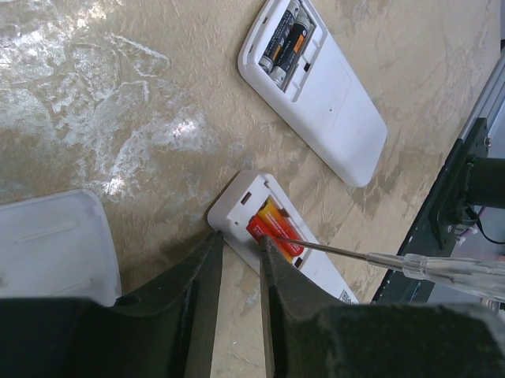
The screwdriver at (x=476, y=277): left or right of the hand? Confirmed: right.
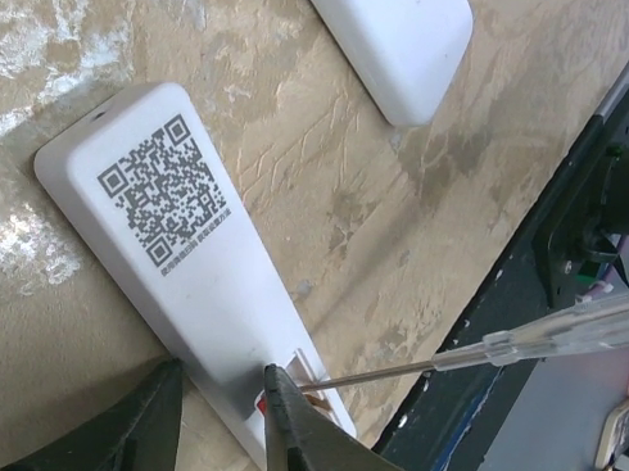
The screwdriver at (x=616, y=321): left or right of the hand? Confirmed: right.
